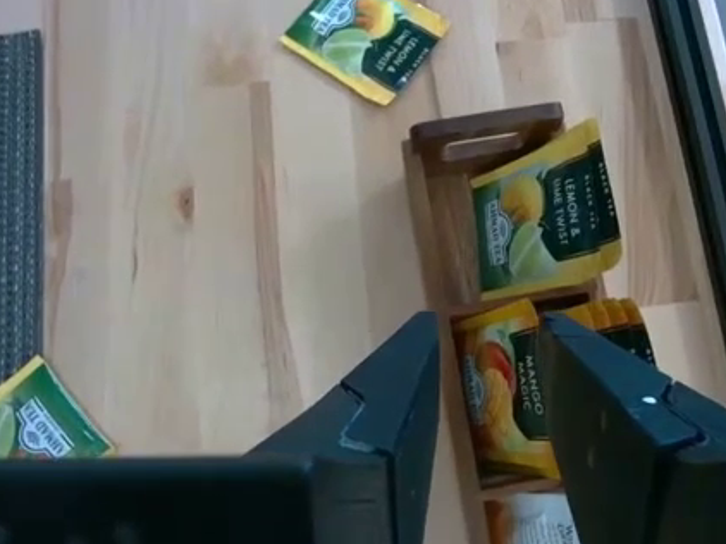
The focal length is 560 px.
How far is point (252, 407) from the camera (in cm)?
27.9
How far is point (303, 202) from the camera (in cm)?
30.3
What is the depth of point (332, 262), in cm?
29.7
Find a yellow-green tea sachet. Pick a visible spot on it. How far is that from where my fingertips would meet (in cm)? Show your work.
Where the fingertips would meet: at (500, 344), depth ~ 10.9 cm
Yellow-green tea sachet: at (367, 33), depth ~ 32.2 cm
Ahead = object depth - fingertip depth = 32.2 - 10.9 = 21.3 cm
Right of the fingertips ~ -5.6 cm
Down from the fingertips ~ -14.2 cm
Distance = sqrt(ahead**2 + right**2 + down**2) = sqrt(21.3**2 + (-5.6)**2 + (-14.2)**2) = 26.2 cm
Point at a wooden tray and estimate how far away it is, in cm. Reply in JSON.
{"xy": [458, 147], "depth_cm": 26.5}
